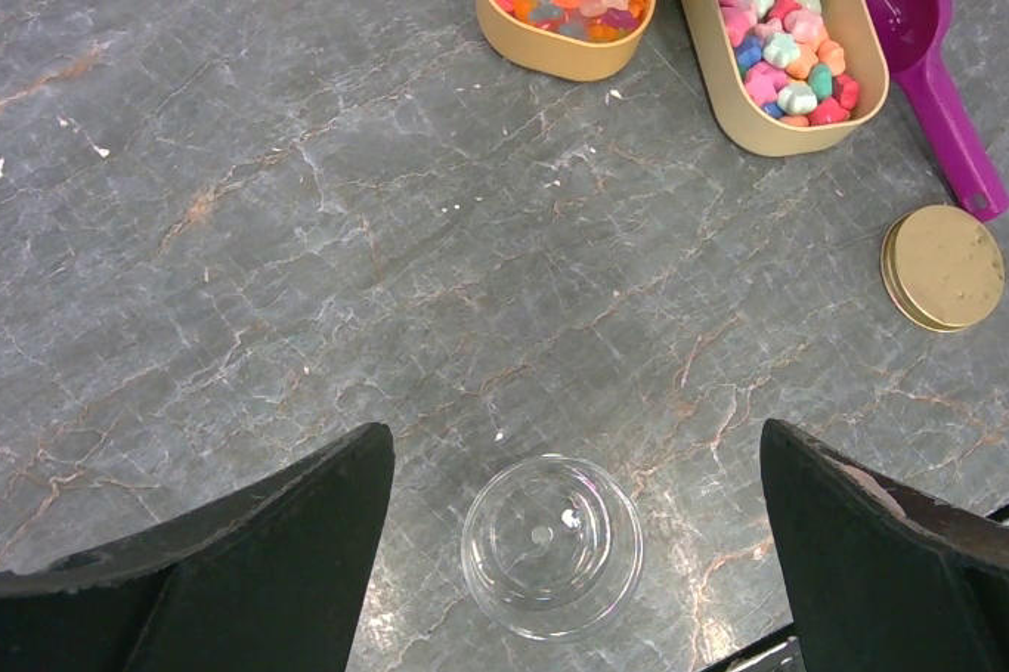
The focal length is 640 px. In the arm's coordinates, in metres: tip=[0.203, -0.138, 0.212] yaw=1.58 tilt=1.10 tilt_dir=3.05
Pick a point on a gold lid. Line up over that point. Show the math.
Gold lid: at (938, 250)
Where the gripper would land: (512, 465)
Offset right in the picture ≈ 0.272 m
Offset up in the picture ≈ 0.135 m
Picture right, in the arm's axes = (cos(yaw), sin(yaw)) = (cos(1.58), sin(1.58)) = (-0.009, 1.000)
Picture up, in the arm's axes = (-sin(yaw), cos(yaw)) = (-1.000, -0.009)
Move = offset right × picture right + offset up × picture up = 0.272 × (-0.009, 1.000) + 0.135 × (-1.000, -0.009) = (-0.137, 0.271) m
Target = tip + move = (0.203, -0.138) + (-0.137, 0.271) = (0.066, 0.133) m
Length of the move = √((-0.137)² + 0.271²) = 0.304 m
Lined up to begin with (within 0.02 m)? 0.304 ≥ 0.02, so no
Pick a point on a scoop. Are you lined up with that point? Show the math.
Scoop: at (922, 62)
Where the gripper would land: (512, 465)
Offset right in the picture ≈ 0.252 m
Offset up in the picture ≈ 0.247 m
Picture right, in the arm's axes = (cos(yaw), sin(yaw)) = (cos(1.58), sin(1.58)) = (-0.009, 1.000)
Picture up, in the arm's axes = (-sin(yaw), cos(yaw)) = (-1.000, -0.009)
Move = offset right × picture right + offset up × picture up = 0.252 × (-0.009, 1.000) + 0.247 × (-1.000, -0.009) = (-0.249, 0.250) m
Target = tip + move = (0.203, -0.138) + (-0.249, 0.250) = (-0.046, 0.112) m
Length of the move = √((-0.249)² + 0.250²) = 0.353 m
Lined up (within 0.02 m)? 0.353 ≥ 0.02, so no
